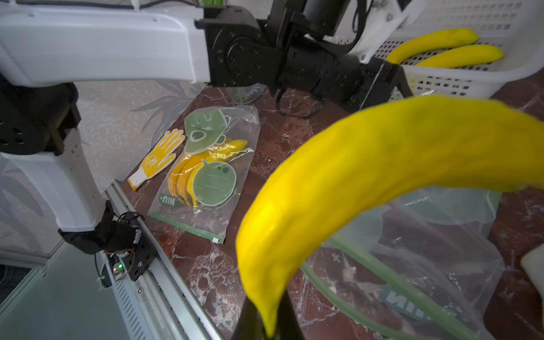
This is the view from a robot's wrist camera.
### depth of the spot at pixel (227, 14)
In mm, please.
189 mm

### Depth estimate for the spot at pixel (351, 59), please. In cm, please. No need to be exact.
24 cm

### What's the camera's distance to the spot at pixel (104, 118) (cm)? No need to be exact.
63 cm

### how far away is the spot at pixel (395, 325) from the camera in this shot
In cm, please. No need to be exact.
23 cm

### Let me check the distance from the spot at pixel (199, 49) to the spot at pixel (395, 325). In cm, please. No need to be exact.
36 cm

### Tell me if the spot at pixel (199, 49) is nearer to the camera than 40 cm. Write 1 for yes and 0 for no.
1

